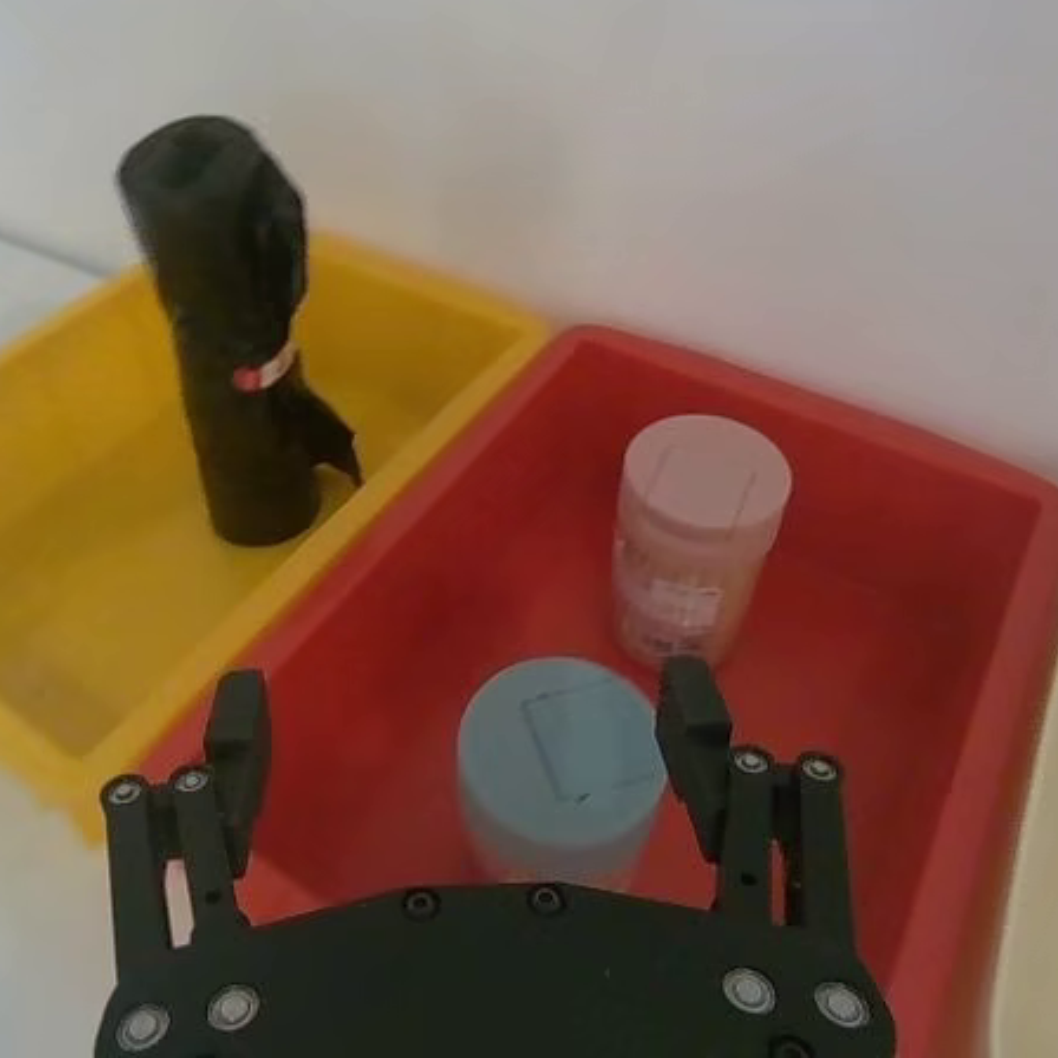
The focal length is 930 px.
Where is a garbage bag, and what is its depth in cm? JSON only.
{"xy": [225, 279], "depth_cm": 27.9}
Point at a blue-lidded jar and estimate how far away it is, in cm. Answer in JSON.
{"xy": [563, 780], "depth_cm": 21.0}
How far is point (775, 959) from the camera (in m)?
0.10
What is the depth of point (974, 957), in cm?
19.4
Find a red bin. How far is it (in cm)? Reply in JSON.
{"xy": [943, 612], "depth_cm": 32.8}
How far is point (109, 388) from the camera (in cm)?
40.7
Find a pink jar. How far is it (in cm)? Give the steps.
Pixel: (695, 518)
Opposite edges: (615, 531), (767, 551)
Apparent span = √((767 − 615)² + (551 − 531)²) = 153 px
Physical span ≈ 4.5 cm
Distance from the camera = focal length × physical span / apparent span = 930 × 4.5 / 153 = 27.4 cm
